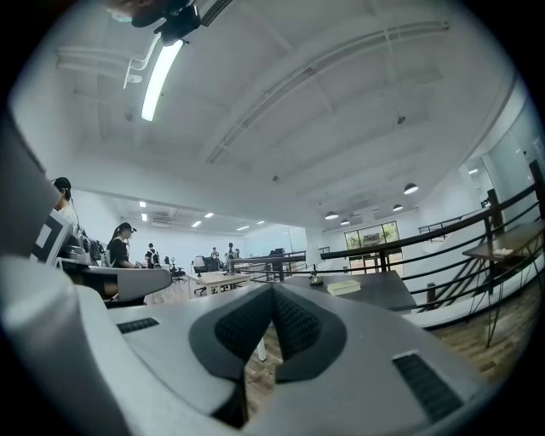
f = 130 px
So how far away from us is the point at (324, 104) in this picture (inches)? Roughly 68.8 in
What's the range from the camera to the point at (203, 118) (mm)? Roughly 1688 mm
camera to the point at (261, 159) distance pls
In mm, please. Roughly 3096 mm
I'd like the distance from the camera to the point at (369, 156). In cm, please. Roughly 309.5 cm
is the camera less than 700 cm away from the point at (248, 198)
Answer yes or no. Yes
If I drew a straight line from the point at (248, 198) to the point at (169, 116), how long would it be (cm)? Roughly 251.8 cm
